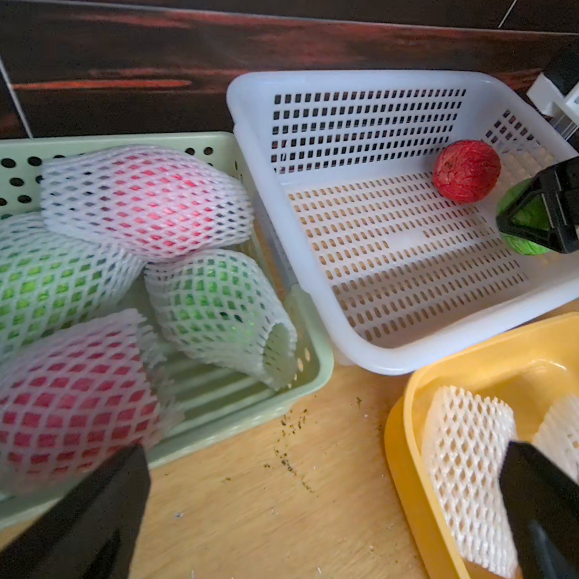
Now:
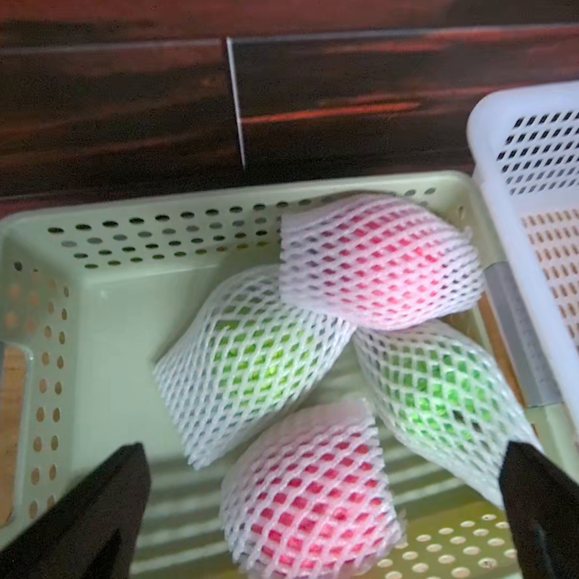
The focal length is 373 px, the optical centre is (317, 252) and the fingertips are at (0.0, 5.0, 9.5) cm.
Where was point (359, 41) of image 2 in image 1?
[105, 10]
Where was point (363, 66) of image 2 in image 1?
[118, 37]
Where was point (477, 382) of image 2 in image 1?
[234, 273]
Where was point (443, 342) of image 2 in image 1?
[211, 253]
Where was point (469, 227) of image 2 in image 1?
[239, 173]
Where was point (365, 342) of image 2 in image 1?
[152, 276]
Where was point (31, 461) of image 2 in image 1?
out of view
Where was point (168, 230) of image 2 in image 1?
out of view
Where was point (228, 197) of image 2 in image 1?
out of view
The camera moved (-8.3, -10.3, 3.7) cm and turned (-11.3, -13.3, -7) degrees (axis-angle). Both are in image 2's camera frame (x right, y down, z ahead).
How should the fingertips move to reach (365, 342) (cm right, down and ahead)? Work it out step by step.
Match in image 1: (152, 276)
Lens distortion: small
Without the rotation = (152, 276) rotated by (11.3, 13.3, 7) degrees = (249, 189)
Parallax in y = 189 − 342 = -153 px
Pixels from centre = 189 − 252 = -63 px
Depth = (focal length × move down − pixels from centre × move ahead) ÷ parallax = (373 × (-10.3) − (-63) × 3.7) ÷ (-153) = (-3841.9 − (-233.1)) ÷ (-153) = -3608.8 ÷ (-153) = 23.6 cm
Right of the camera ≈ 3.0 cm
Down from the camera ≈ 5.3 cm
From the fingertips = (right, down, depth) − fingertips = (3.0, 5.3, 23.6) − (0.0, 5.0, 9.5) = (3.0, 0.3, 14.1) cm
Would the fingertips close on that exact spot? no
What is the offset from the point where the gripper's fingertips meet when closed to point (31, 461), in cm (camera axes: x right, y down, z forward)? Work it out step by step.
Match in image 1: out of view, so can't triangulate
Depth ≈ 19.2 cm
Right of the camera ≈ -14.8 cm
Down from the camera ≈ 10.1 cm
From the fingertips = (right, down, depth) − fingertips = (-14.8, 10.1, 19.2) − (0.0, 5.0, 9.5) = (-14.8, 5.1, 9.7) cm
Would the fingertips close on that exact spot? no
